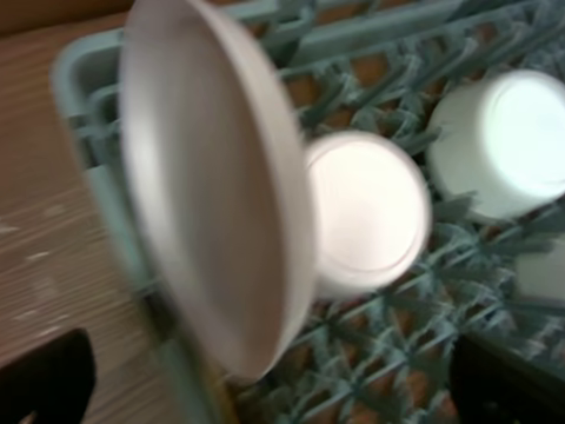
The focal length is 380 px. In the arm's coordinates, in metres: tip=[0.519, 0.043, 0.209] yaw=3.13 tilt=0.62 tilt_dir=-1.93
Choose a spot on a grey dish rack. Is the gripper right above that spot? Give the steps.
Grey dish rack: pixel (361, 369)
Where the gripper would land: (222, 307)
Offset right in the image: about 0.122 m
Offset up in the image: about -0.059 m
Image right, in the arm's axes = (cos(yaw), sin(yaw)) = (cos(3.13), sin(3.13)) = (-1.000, 0.012)
Image up, in the arm's axes = (-sin(yaw), cos(yaw)) = (-0.012, -1.000)
Move = offset right * image right + offset up * image up = 0.122 * (-1.000, 0.012) + (-0.059) * (-0.012, -1.000) = (-0.121, 0.060) m
New position = tip + move = (0.519, 0.043) + (-0.121, 0.060) = (0.398, 0.103) m
Distance to move = sqrt((-0.121)^2 + 0.060^2) = 0.135 m
Lined up (within 0.02 m)? 0.135 >= 0.02, so no
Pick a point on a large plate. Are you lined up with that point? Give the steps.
Large plate: pixel (212, 157)
Where the gripper would land: (222, 307)
Offset right in the image: about -0.009 m
Offset up in the image: about 0.073 m
Image right, in the arm's axes = (cos(yaw), sin(yaw)) = (cos(3.13), sin(3.13)) = (-1.000, 0.012)
Image up, in the arm's axes = (-sin(yaw), cos(yaw)) = (-0.012, -1.000)
Move = offset right * image right + offset up * image up = -0.009 * (-1.000, 0.012) + 0.073 * (-0.012, -1.000) = (0.008, -0.073) m
New position = tip + move = (0.519, 0.043) + (0.008, -0.073) = (0.527, -0.030) m
Distance to move = sqrt(0.008^2 + (-0.073)^2) = 0.073 m
Lined up (within 0.02 m)? 0.073 >= 0.02, so no
